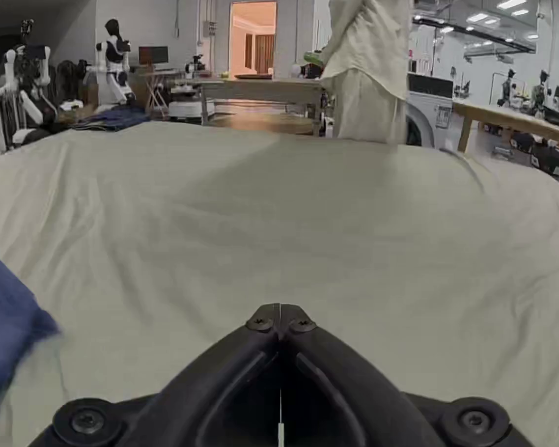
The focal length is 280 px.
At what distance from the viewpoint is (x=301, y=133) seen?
1.57 metres

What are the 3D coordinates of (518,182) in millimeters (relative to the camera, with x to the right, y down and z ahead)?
(719, -95, 630)

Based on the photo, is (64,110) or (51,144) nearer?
(51,144)

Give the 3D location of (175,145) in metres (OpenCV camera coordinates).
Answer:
(-0.310, -0.225, 0.764)

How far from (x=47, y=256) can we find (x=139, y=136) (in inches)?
25.58

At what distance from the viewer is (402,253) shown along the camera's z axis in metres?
0.36

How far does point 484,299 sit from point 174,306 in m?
0.36

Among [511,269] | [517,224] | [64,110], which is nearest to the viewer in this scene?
[511,269]

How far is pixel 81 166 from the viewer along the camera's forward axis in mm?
571

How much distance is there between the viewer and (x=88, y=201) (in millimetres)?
434

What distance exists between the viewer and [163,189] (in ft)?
1.63

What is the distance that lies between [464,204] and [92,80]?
536.6cm

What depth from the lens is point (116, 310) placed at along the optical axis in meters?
0.26

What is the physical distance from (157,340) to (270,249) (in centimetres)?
18.4

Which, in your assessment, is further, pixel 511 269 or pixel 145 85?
pixel 145 85

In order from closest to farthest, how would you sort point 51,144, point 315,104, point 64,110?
point 51,144
point 315,104
point 64,110

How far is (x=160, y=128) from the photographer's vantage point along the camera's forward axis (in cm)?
97.0

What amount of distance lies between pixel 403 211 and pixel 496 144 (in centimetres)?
506.7

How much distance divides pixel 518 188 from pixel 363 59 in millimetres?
644

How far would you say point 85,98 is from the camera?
144.17 inches

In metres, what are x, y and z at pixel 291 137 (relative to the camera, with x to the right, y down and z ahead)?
(0.042, -0.294, 0.924)

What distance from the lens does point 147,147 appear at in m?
0.72

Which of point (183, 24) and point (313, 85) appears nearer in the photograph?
point (313, 85)
